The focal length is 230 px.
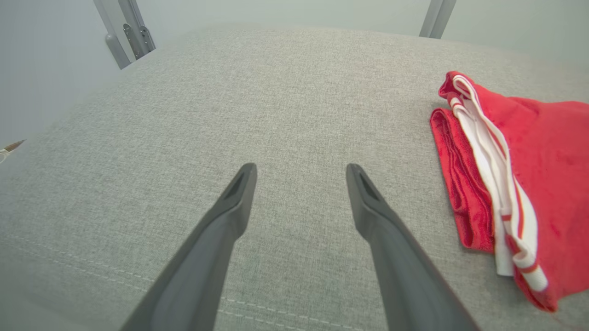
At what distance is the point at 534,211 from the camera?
0.135 meters

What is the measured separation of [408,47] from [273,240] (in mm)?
348

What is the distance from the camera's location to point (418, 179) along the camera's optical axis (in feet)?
0.570

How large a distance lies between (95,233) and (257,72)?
22.0 cm

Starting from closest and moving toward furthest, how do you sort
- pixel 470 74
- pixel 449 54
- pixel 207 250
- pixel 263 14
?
pixel 207 250, pixel 470 74, pixel 449 54, pixel 263 14

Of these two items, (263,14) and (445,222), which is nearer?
(445,222)

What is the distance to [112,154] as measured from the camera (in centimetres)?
19.1

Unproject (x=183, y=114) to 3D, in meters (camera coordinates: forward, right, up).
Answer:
(0.221, -0.111, 0.041)

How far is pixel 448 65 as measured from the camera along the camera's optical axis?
29.4 cm

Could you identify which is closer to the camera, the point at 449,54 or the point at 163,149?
the point at 163,149

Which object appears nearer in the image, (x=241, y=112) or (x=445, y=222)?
(x=445, y=222)

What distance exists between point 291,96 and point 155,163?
0.468 ft

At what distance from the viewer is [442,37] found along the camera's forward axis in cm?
67.7

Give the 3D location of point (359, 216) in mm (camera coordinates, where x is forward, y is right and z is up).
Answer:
(85, 24, -23)

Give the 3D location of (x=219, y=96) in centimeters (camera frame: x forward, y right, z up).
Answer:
(24.0, -8.1, 6.4)

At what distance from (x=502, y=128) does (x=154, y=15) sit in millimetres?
1054

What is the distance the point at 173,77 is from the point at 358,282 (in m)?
0.293

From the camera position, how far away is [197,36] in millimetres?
393

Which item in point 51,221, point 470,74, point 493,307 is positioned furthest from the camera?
point 470,74

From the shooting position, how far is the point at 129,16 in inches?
30.83

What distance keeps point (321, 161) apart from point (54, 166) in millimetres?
234

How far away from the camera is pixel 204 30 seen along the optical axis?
1.382 feet

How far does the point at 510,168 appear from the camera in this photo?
0.480 feet
